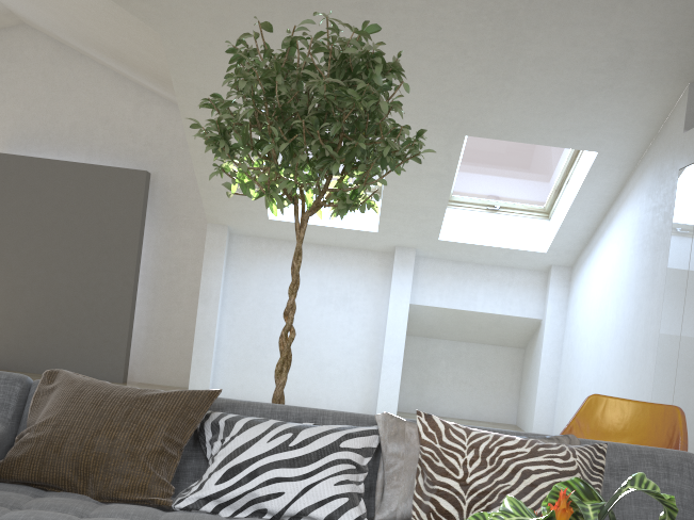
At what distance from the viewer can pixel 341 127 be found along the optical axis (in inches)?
125

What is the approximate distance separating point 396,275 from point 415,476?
670cm

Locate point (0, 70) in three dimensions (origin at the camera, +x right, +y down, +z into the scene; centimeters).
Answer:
(-369, -200, 1055)

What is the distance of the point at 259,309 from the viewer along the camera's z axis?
9.50m

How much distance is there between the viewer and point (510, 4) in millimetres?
6035

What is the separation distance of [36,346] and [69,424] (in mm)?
7791

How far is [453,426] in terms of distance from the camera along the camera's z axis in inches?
103

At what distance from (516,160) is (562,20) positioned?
237 centimetres

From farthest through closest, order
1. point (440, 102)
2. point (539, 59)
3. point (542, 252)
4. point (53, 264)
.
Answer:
1. point (53, 264)
2. point (542, 252)
3. point (440, 102)
4. point (539, 59)

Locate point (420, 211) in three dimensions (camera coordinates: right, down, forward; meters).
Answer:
(0.67, -0.44, 8.64)

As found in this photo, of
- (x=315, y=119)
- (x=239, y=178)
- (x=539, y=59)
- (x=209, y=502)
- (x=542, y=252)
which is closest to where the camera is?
(x=209, y=502)

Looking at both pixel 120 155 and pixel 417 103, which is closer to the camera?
pixel 417 103

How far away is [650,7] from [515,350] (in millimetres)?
5057

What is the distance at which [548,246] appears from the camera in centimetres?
901

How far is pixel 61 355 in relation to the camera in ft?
32.9

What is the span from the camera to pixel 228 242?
9544mm

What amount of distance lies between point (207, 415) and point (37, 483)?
0.51 m

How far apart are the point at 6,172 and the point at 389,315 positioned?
4.29 m

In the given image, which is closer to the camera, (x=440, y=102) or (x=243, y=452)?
(x=243, y=452)

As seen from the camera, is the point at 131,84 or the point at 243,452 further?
the point at 131,84

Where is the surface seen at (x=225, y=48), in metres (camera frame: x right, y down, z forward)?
(-0.84, -1.48, 6.83)

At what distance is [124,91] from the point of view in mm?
10521

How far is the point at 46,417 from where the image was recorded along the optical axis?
8.94 feet
